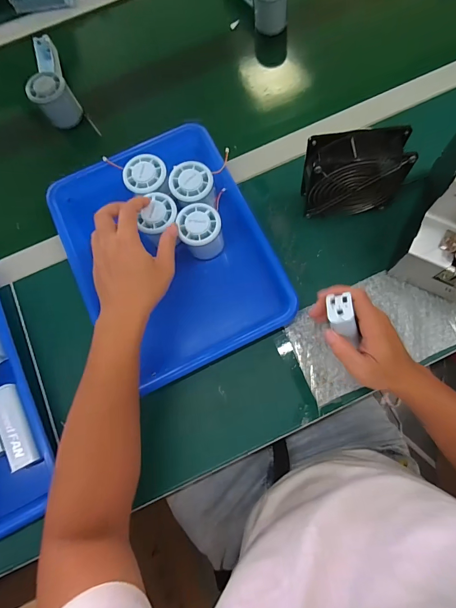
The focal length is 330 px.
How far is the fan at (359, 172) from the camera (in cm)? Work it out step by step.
Edges: (305, 160), (417, 160)
Real size ~ 14.4 cm
Apparent size = 417 - 305 = 112 px
Depth = focal length * real size / apparent size = 330 * 14.4 / 112 = 42.4 cm
